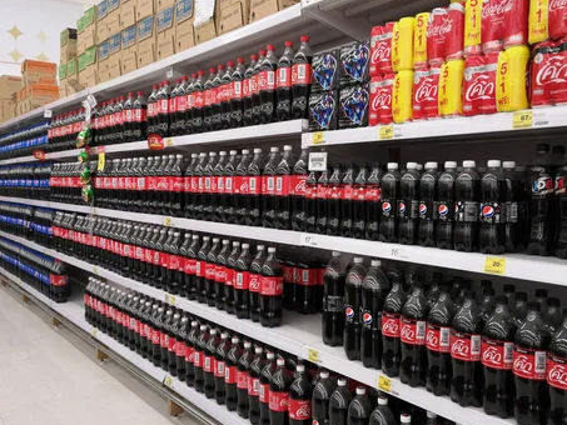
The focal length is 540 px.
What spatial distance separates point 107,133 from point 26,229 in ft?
9.05

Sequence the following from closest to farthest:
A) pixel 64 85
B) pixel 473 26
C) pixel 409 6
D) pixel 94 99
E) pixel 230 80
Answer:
1. pixel 473 26
2. pixel 409 6
3. pixel 230 80
4. pixel 94 99
5. pixel 64 85

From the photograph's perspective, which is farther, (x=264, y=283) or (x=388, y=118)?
(x=264, y=283)

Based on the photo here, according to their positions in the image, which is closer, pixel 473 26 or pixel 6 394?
pixel 473 26

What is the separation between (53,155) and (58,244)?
33.9 inches

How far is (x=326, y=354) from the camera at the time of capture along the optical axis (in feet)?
7.15

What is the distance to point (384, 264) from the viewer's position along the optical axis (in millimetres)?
2343

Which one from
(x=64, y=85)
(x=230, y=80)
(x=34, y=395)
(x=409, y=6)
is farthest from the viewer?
(x=64, y=85)

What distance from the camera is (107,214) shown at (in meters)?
4.14

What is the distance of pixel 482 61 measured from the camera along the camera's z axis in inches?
62.6

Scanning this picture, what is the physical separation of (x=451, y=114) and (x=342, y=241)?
2.21ft

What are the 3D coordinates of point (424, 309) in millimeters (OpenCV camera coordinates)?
(483, 331, 1814)

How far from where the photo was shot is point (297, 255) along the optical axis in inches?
122

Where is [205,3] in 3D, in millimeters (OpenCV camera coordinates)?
(-443, -1206, 3134)

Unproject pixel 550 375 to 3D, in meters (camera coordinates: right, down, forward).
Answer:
(0.73, 0.45, 1.44)

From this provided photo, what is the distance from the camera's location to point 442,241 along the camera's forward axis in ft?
5.82

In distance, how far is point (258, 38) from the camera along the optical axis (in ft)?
9.17

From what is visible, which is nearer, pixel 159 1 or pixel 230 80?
pixel 230 80

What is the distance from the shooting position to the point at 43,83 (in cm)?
667

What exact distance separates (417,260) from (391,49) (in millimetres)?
746

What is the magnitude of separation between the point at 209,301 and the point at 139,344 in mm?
1007

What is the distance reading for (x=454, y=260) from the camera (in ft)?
5.47

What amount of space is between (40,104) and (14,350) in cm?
297
